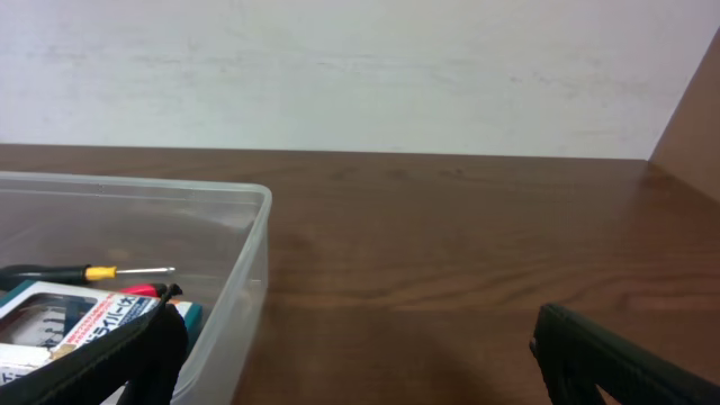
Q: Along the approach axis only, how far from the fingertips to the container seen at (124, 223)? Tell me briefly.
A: 8.0 inches along the approach axis.
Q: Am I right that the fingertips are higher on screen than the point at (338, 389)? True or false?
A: True.
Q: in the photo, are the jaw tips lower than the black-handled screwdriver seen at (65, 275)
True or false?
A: True.
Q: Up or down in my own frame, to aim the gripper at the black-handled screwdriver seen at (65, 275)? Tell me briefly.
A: Move the gripper down.
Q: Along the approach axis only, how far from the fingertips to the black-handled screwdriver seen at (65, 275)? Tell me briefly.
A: 7.2 inches along the approach axis.
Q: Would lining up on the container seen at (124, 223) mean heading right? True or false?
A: false
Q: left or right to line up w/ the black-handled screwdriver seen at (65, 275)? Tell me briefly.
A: My answer: left.
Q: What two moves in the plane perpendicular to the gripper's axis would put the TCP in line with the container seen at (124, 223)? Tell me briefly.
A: Move 7.9 inches left and 3.0 inches down.
